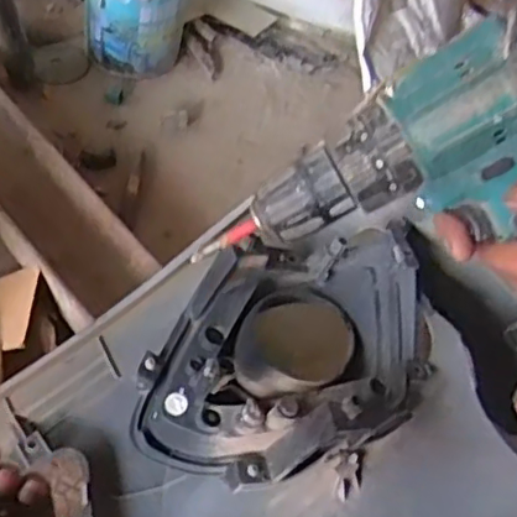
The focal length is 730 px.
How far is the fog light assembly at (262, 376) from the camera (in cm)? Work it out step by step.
Edge pixels: (137, 368), (431, 368)
Actual size ≈ 26.5 cm
Apparent size = 431 − 137 = 294 px
Distance from the camera = focal length × actual size / apparent size = 730 × 26.5 / 294 = 65.8 cm
